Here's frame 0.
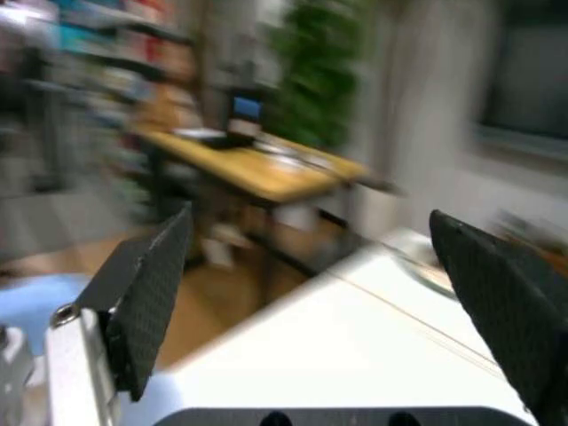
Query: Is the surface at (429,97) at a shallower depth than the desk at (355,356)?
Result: no
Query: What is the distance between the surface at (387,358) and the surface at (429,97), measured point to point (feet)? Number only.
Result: 7.3
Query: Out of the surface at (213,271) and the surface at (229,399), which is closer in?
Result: surface at (229,399)
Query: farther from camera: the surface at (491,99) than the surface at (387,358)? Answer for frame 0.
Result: yes
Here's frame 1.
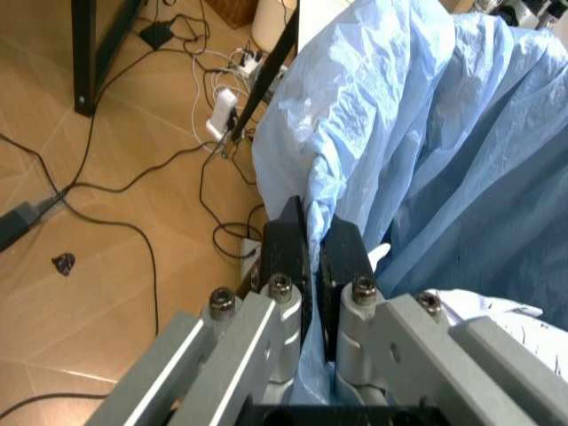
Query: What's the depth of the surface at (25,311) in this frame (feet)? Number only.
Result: 2.4
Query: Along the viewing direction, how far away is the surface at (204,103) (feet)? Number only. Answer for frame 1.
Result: 4.5
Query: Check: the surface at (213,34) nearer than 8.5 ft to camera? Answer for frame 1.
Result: yes
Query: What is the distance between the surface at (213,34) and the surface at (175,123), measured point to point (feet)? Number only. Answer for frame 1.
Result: 2.2
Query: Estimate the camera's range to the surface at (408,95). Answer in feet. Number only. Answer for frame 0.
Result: 7.7
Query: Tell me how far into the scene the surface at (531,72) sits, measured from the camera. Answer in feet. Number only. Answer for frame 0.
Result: 5.6
